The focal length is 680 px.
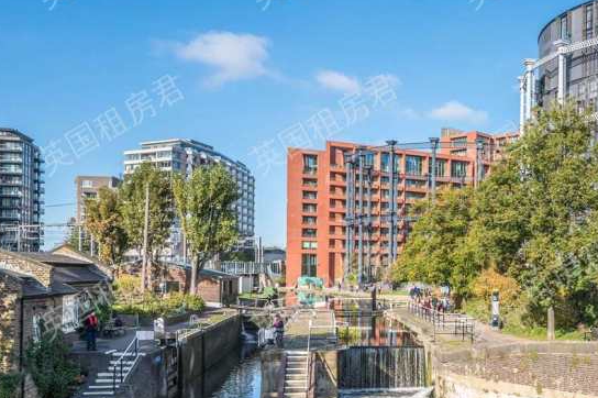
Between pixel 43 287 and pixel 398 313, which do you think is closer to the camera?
pixel 43 287

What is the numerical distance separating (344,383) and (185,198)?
101 feet

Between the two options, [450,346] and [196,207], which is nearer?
[450,346]

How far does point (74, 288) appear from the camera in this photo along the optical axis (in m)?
29.3

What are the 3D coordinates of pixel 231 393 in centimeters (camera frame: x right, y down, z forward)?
(-334, 980, 3401)

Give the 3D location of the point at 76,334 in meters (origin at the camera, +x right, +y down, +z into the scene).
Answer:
(-9.92, 6.19, 31.38)

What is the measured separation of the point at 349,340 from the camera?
140 ft

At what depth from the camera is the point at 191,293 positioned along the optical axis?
60.1 metres

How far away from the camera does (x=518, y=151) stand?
28.2m

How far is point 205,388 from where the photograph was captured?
112ft

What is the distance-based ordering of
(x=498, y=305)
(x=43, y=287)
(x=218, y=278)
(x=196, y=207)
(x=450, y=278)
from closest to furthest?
(x=43, y=287)
(x=498, y=305)
(x=450, y=278)
(x=196, y=207)
(x=218, y=278)

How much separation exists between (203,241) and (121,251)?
8677 millimetres

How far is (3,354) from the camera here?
2308 centimetres

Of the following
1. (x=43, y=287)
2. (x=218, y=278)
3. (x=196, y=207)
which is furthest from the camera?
(x=218, y=278)

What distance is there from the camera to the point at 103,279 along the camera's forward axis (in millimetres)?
36746

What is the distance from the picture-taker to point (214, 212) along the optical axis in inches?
2356

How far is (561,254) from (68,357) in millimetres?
19241

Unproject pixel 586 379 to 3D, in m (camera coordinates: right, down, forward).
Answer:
(9.80, 6.16, 21.87)

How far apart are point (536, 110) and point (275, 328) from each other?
58.7ft

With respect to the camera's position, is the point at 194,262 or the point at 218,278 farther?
the point at 218,278

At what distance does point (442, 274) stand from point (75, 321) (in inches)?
1028

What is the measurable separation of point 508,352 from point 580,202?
7.05 m

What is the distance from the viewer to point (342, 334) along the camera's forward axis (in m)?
46.4
